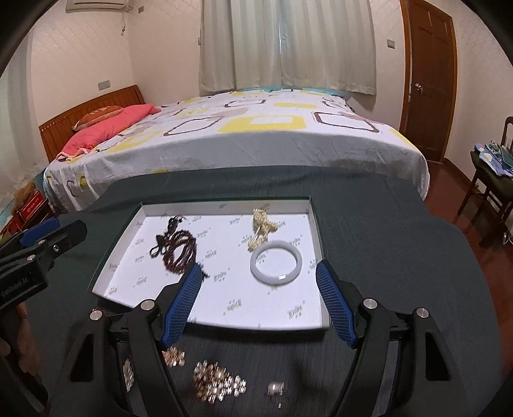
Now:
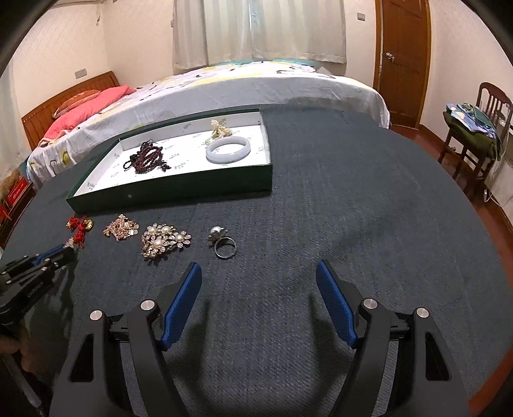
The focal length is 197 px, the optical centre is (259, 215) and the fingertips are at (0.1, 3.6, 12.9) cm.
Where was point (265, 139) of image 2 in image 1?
[317, 246]
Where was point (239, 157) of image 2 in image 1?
[290, 279]
